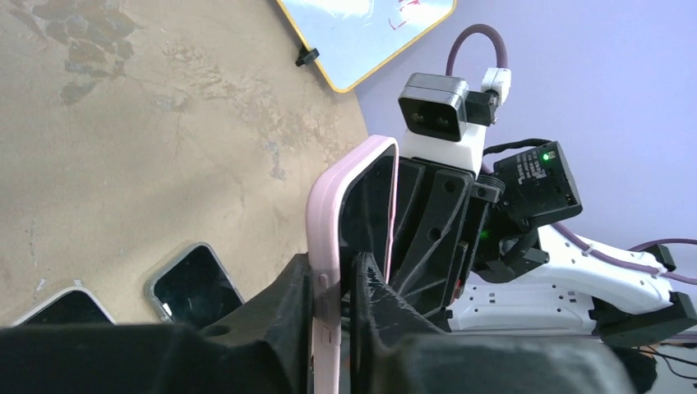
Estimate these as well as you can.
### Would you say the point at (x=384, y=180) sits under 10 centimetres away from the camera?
no

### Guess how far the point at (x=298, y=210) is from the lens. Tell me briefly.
I'd say 51 centimetres.

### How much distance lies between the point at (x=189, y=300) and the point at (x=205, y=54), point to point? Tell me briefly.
I get 28 centimetres.

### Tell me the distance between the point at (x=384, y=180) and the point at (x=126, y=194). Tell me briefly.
approx 25 centimetres

